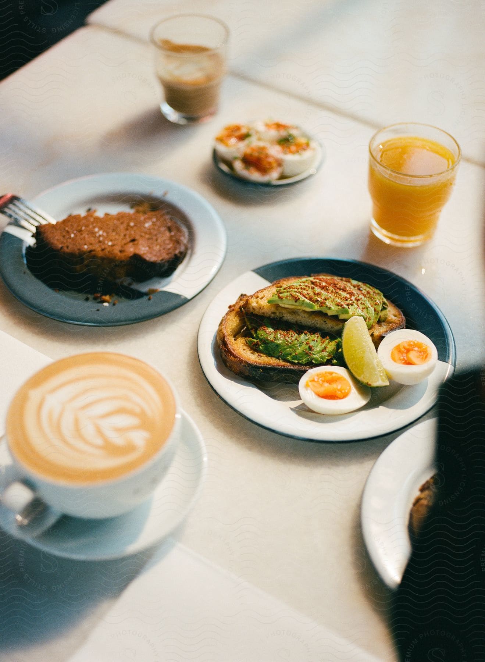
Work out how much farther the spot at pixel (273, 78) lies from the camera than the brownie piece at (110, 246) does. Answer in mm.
around 255 mm
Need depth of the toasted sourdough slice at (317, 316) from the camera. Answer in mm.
around 701 mm
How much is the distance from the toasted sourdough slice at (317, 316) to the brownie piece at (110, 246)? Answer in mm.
around 221 mm
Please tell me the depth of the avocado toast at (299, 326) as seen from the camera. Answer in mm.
around 710 mm
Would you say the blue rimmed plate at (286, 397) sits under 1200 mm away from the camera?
yes
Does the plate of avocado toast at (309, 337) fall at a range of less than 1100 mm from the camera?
yes
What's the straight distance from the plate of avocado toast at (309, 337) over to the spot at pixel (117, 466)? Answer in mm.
around 209 mm
